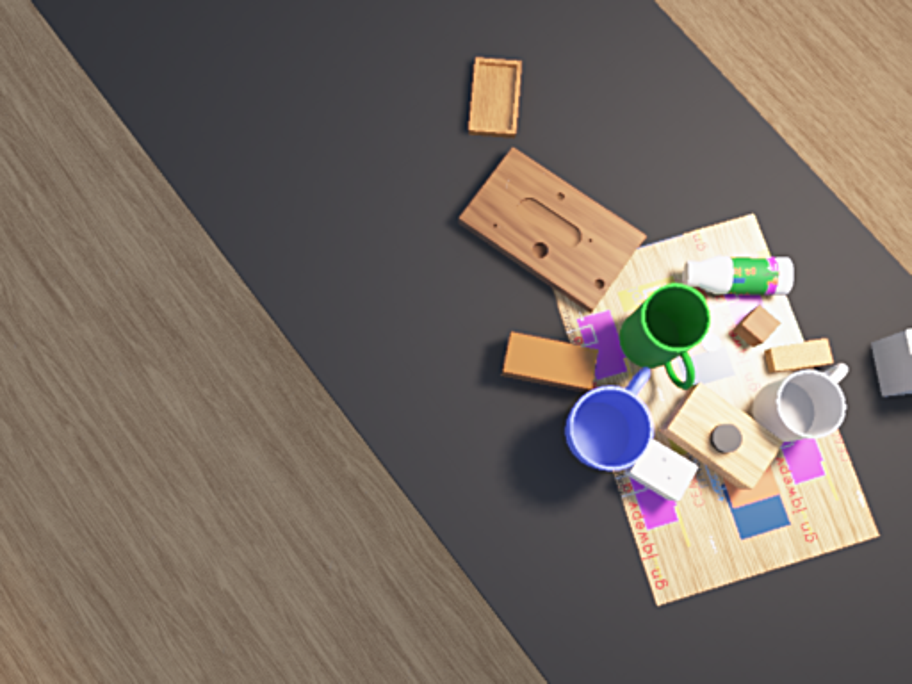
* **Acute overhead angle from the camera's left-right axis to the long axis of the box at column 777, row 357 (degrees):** 8°
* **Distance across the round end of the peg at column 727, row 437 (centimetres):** 3 cm
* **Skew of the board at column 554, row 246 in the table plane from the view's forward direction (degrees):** 54°
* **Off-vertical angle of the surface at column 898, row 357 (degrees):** 0°
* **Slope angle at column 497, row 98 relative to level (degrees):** 0°
